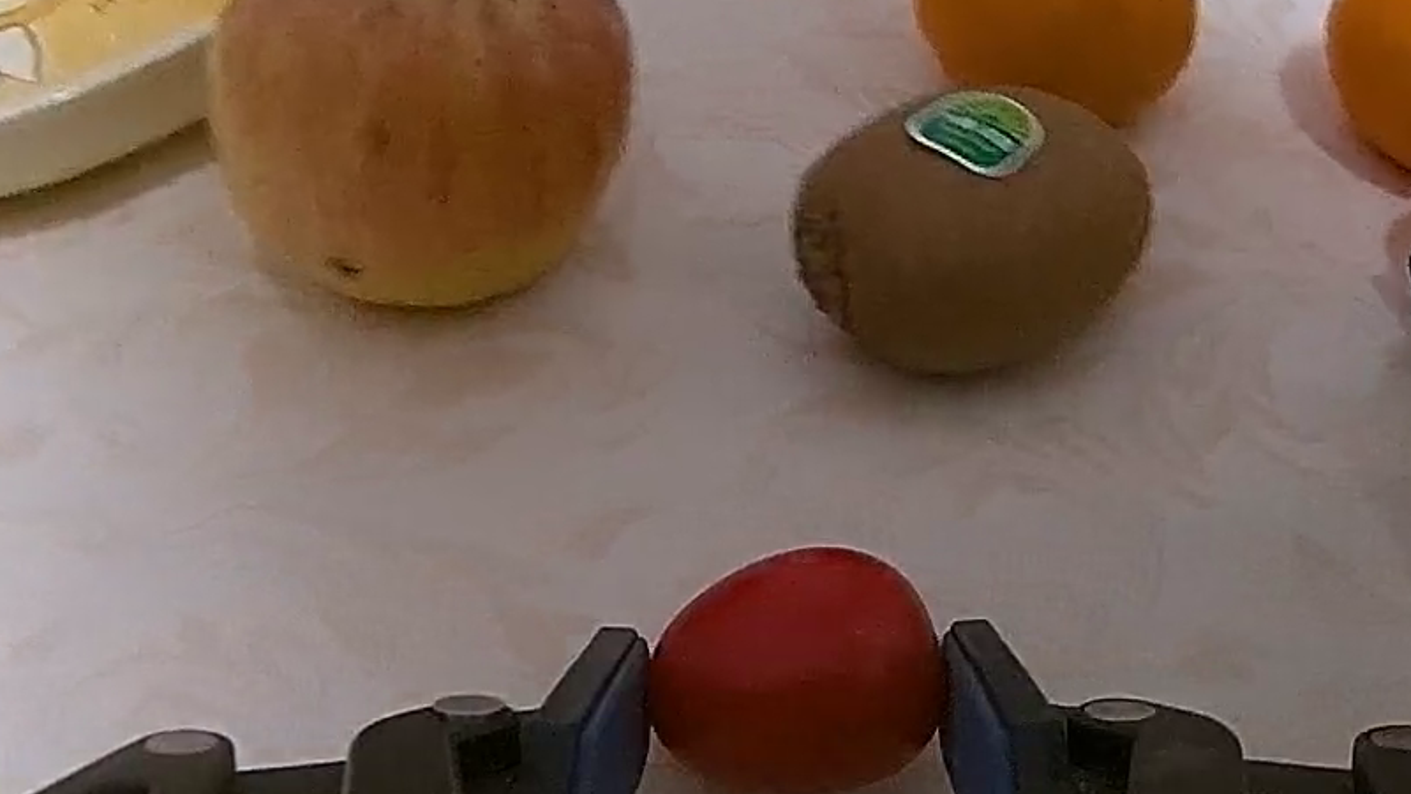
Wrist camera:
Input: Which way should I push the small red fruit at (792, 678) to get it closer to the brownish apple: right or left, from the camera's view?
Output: left
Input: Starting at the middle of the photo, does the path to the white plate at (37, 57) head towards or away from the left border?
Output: towards
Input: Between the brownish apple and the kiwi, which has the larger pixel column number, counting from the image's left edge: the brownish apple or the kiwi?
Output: the kiwi
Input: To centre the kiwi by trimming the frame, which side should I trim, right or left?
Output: left
